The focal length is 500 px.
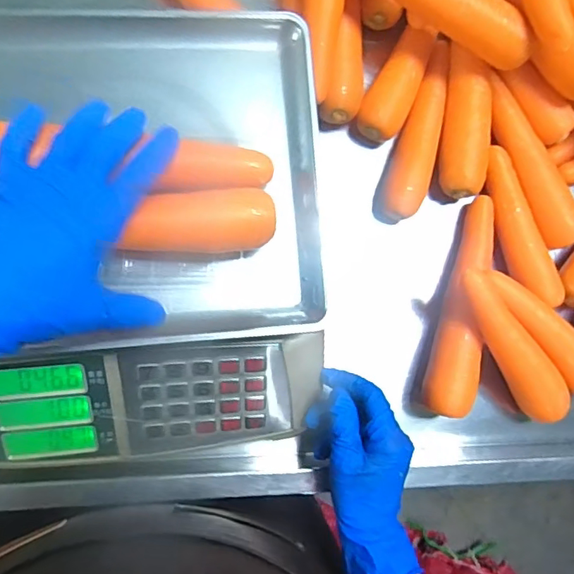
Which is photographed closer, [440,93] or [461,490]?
[440,93]

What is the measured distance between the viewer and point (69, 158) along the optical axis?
290 millimetres

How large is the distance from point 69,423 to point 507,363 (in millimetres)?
391

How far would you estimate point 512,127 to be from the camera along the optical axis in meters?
0.53

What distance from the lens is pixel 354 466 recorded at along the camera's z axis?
386 millimetres

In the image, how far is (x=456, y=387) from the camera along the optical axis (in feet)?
1.54

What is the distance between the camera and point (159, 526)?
0.36m

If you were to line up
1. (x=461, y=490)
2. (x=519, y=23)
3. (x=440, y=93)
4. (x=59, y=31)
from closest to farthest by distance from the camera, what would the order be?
(x=59, y=31) → (x=519, y=23) → (x=440, y=93) → (x=461, y=490)

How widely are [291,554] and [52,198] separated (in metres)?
0.31

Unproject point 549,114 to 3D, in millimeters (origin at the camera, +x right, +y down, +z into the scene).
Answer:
(268, -175, 536)

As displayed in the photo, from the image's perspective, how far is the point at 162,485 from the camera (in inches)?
17.17

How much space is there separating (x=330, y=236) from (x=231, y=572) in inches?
15.42

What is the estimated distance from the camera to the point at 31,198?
0.27 meters

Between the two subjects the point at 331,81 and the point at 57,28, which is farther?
the point at 331,81

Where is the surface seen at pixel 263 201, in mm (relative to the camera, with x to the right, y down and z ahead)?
(-17, -57, 347)

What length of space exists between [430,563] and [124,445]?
1.13 m

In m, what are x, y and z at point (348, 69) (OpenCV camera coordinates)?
(0.058, -0.208, 0.496)

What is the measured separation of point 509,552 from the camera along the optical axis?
1.38 m

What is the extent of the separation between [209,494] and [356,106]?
38.9 centimetres

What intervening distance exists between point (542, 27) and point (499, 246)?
0.648 ft

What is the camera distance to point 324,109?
1.606 feet

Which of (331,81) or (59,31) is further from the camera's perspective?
(331,81)

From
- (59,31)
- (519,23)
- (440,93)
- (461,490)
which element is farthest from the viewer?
(461,490)
